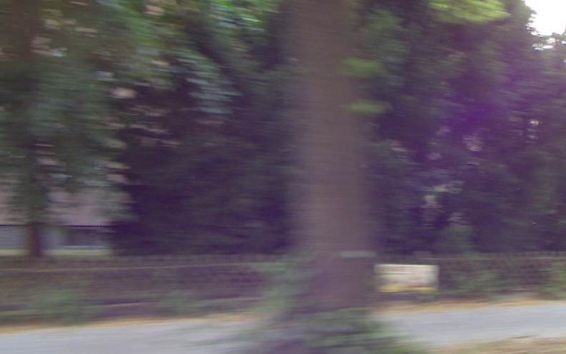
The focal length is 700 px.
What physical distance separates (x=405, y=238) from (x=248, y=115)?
3.85 m

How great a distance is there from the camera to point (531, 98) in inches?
494

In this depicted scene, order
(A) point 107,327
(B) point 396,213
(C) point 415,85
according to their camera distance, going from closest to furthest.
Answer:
(A) point 107,327 < (B) point 396,213 < (C) point 415,85

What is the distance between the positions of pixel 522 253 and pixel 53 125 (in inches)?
299

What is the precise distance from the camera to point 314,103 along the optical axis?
568cm

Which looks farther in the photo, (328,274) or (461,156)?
(461,156)

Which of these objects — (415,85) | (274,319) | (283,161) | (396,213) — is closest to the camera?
(274,319)

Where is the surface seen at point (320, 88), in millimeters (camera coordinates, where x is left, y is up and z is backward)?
(-305, 683, -5672)

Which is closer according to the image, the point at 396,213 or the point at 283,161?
the point at 283,161

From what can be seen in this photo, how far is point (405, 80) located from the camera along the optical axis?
1278 cm

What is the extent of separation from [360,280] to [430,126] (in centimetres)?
710

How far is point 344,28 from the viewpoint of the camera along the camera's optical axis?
5.80 m

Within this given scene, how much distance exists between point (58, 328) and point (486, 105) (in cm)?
792

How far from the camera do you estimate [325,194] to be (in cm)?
569

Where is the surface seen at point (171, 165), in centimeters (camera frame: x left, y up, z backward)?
(169, 17, -1142)

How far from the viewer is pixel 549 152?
479 inches

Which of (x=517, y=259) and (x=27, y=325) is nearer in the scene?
(x=27, y=325)

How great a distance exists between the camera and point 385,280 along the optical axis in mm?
10477

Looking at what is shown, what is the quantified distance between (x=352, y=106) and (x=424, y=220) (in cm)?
691

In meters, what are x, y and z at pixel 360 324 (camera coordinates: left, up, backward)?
(-0.62, -1.13, -5.56)

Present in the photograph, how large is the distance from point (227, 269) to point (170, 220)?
2.59 metres

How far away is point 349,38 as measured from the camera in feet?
19.1

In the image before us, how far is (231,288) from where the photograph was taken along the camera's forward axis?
9554 millimetres
